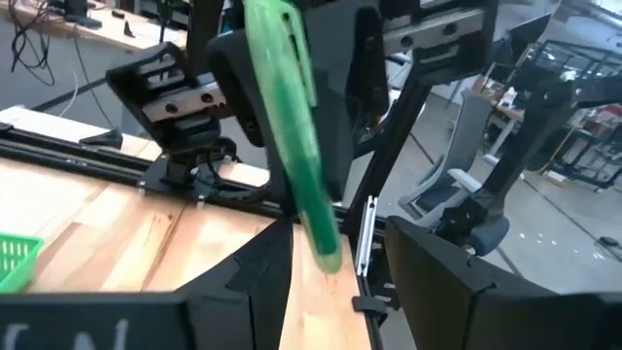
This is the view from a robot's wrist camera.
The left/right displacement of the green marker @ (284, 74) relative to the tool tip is 0.018 meters to the left.
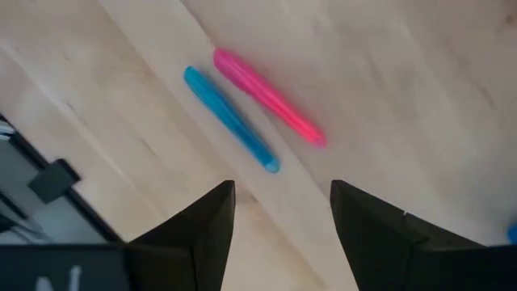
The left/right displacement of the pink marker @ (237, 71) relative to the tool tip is 0.024 meters to the left.
